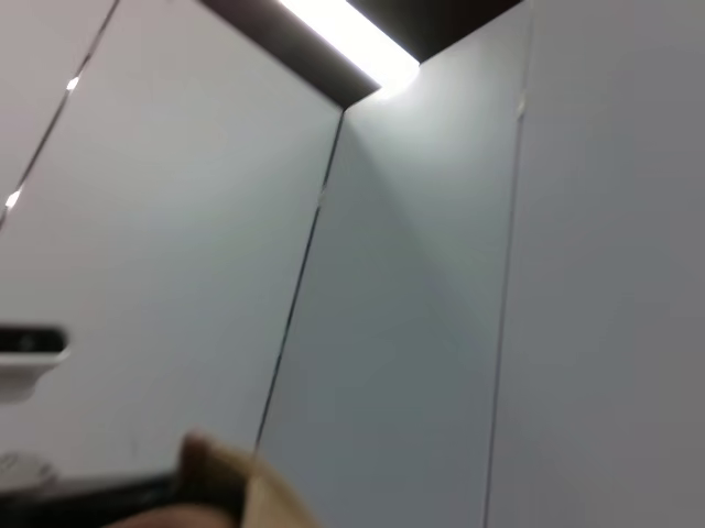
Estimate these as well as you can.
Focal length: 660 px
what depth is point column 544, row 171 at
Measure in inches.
29.4 inches
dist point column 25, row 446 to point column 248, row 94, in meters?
0.595 meters
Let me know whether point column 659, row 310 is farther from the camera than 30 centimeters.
Yes
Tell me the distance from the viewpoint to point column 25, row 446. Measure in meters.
0.720 meters
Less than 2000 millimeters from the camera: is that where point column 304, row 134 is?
Yes
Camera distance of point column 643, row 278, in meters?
0.596 meters
